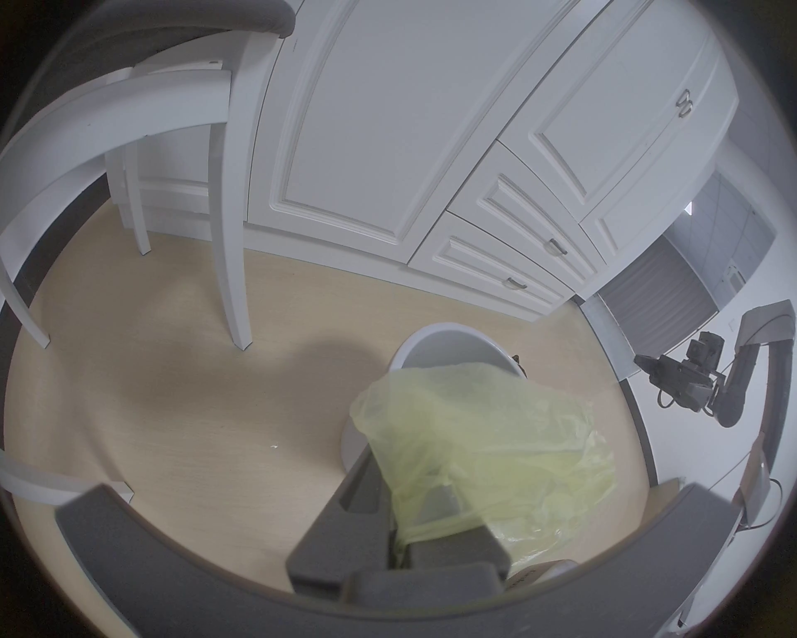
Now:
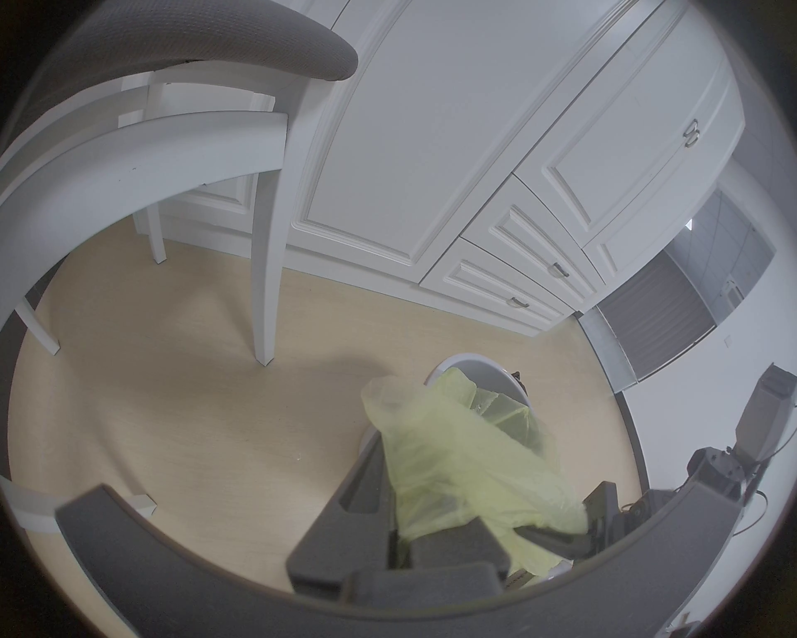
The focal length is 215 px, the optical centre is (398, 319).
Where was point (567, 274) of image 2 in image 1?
[565, 252]
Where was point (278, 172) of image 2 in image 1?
[225, 126]
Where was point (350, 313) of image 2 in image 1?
[335, 296]
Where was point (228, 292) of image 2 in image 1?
[209, 278]
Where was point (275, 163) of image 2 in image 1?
[220, 116]
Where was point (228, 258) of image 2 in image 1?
[210, 246]
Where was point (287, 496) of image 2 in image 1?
[264, 486]
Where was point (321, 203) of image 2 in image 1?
[299, 181]
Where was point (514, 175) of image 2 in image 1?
[499, 141]
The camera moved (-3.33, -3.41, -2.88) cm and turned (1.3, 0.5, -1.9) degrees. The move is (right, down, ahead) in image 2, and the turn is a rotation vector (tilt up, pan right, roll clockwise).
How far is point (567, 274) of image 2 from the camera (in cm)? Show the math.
Match in image 1: (565, 252)
Lens distortion: too large to triangulate
Depth ≈ 60.4 cm
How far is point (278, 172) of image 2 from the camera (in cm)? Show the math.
Match in image 1: (225, 126)
Lens distortion: too large to triangulate
Depth ≈ 12.3 cm
